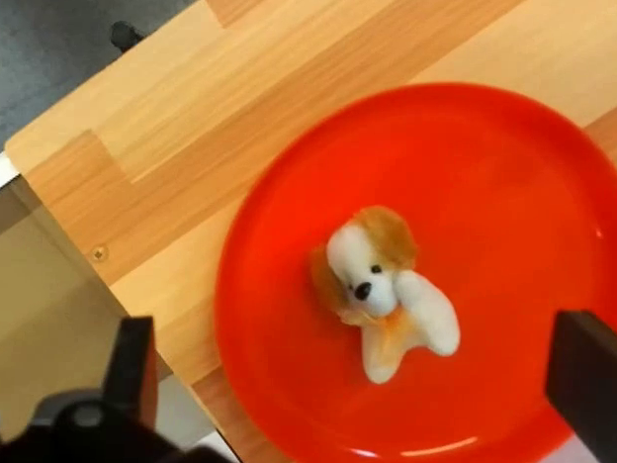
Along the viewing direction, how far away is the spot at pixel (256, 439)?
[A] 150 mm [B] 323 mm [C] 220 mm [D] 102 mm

[B] 323 mm

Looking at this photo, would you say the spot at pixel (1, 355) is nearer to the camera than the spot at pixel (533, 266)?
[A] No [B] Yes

[A] No

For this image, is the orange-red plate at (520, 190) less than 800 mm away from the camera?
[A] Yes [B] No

[A] Yes

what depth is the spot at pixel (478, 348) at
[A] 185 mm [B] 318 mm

[B] 318 mm

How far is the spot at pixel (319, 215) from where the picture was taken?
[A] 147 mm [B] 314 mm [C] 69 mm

[B] 314 mm

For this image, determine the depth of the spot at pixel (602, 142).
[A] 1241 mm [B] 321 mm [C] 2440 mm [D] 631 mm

[B] 321 mm

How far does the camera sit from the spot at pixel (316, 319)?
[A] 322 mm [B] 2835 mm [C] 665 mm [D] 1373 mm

[A] 322 mm

